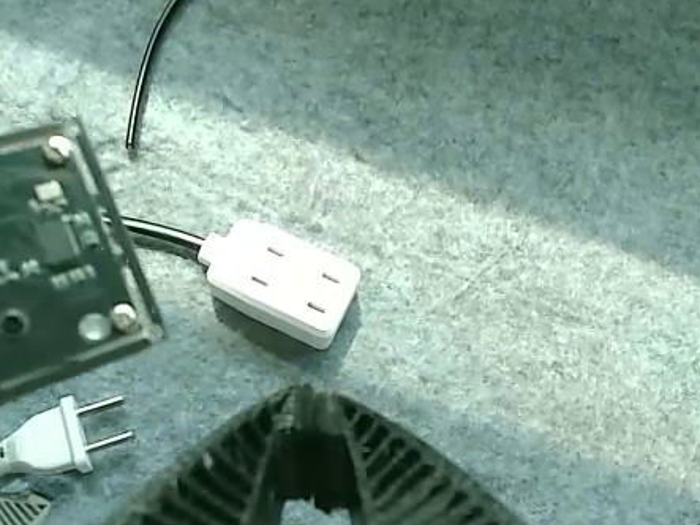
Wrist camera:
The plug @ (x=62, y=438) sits 23 cm from the camera.
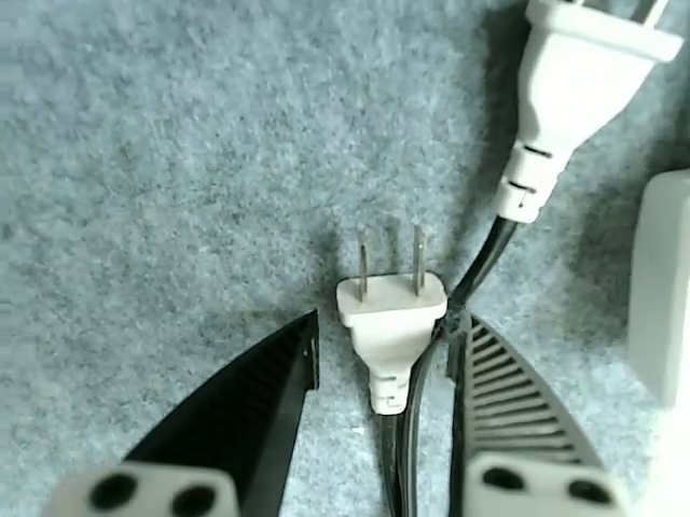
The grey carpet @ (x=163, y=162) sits 11 cm from the camera.
